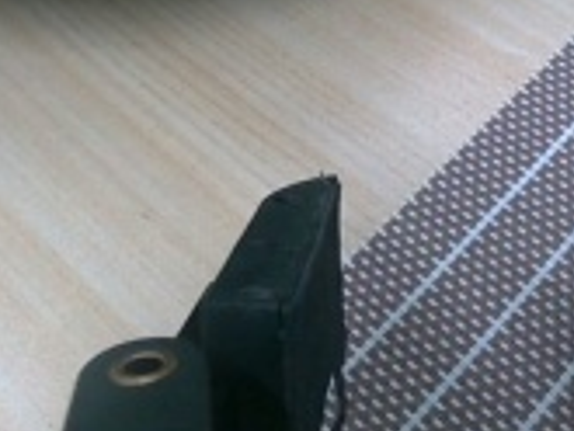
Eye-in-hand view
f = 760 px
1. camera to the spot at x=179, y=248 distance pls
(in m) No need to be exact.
0.13 meters
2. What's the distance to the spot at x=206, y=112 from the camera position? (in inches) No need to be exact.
6 inches
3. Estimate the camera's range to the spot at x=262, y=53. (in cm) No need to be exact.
15 centimeters
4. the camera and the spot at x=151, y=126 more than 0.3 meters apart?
no
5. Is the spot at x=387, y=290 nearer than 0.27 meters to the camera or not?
yes
